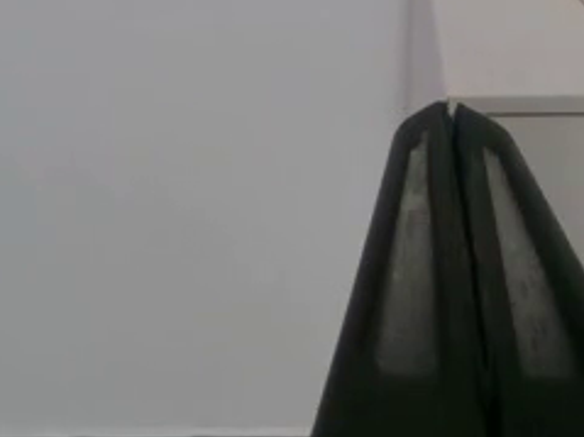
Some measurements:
Estimate the real-world distance between the spot at pixel <79, 352> and the spot at pixel <167, 401>. Give it in centimeters. roughly 10.1 centimeters
How far back from the lens is the spot at pixel <67, 325> in centimeters? 72.7 centimeters, roughly.
Does the gap between the lens and the spot at pixel <238, 421> exceed 40 centimeters? yes
Please report the distance between the lens and the spot at pixel <392, 67>. Give it in centimeters. Depth: 53.9 centimeters.
What's the depth of the spot at pixel <135, 338> in this frame in centimeters? The depth is 73.4 centimeters.
So how far is the spot at pixel <67, 325> from the spot at pixel <238, 421> in centimeters? It's about 19.8 centimeters.
What is the Euclidean distance between the spot at pixel <179, 325> and the spot at pixel <392, 67> in centimeters? Straight line: 31.6 centimeters.
